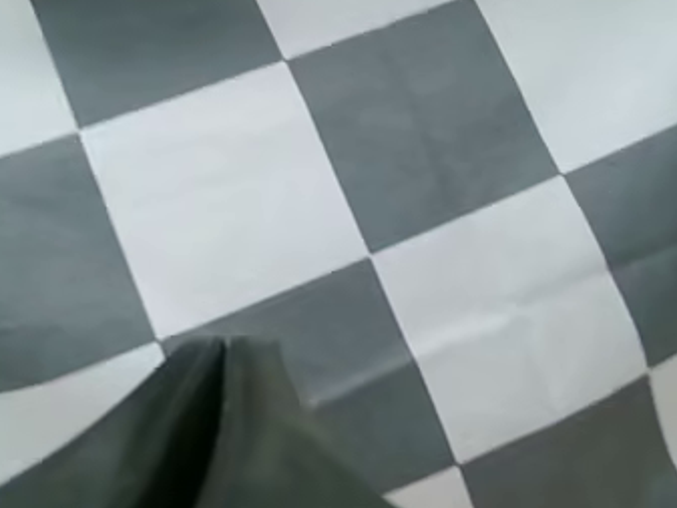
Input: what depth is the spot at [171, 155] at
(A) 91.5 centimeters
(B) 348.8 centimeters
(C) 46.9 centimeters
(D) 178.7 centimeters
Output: C
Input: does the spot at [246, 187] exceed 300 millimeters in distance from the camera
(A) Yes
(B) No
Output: A
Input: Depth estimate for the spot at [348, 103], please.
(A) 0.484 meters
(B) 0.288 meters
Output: A
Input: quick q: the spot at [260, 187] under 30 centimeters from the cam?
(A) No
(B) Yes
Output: A
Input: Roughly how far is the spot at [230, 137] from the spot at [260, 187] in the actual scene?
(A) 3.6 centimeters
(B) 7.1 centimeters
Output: A
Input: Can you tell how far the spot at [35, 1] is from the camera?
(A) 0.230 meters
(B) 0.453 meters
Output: B
